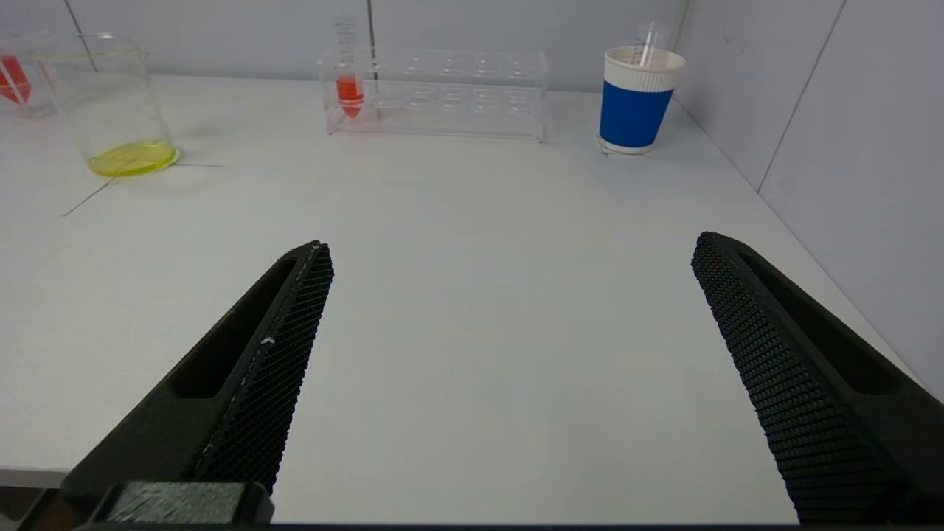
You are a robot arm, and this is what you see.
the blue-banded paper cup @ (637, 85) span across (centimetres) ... 6.3
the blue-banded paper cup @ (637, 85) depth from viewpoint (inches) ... 17.9
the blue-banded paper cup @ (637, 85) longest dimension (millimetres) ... 102
